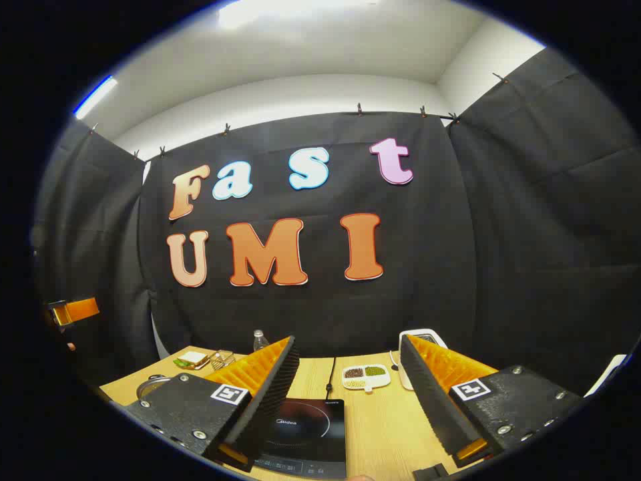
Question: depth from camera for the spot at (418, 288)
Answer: The spot at (418, 288) sits about 0.813 m away.

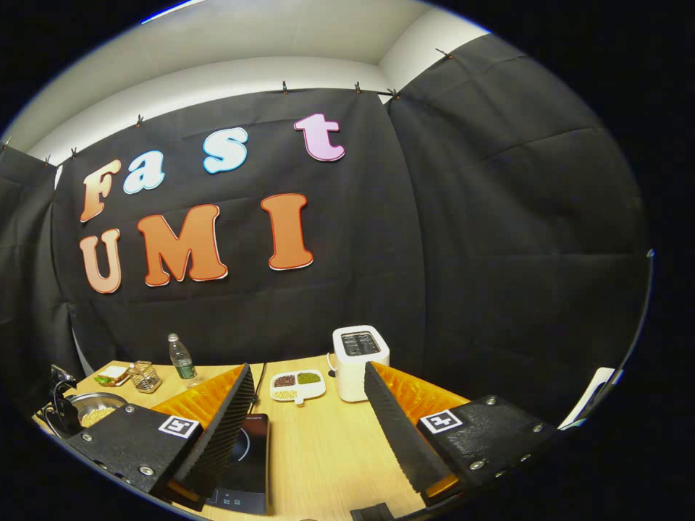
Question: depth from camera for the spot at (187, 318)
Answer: The spot at (187, 318) sits about 0.690 m away.

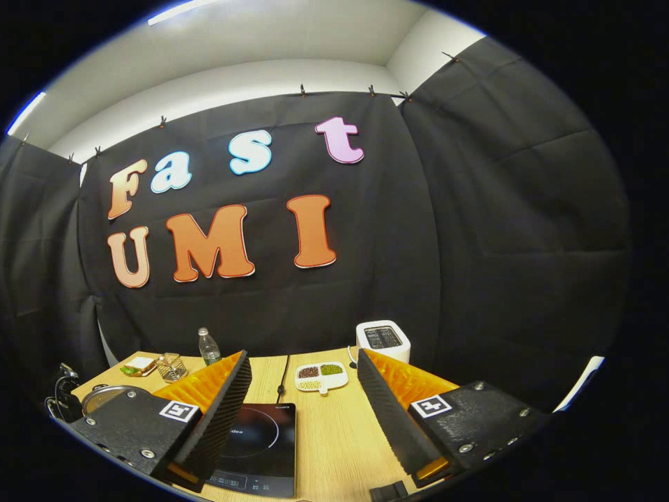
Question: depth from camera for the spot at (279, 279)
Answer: The spot at (279, 279) sits about 0.814 m away.

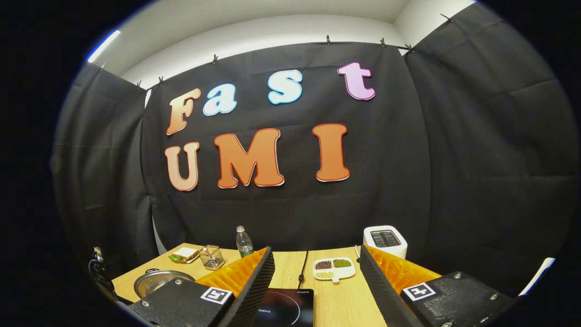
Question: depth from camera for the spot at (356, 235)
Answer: The spot at (356, 235) sits about 0.769 m away.

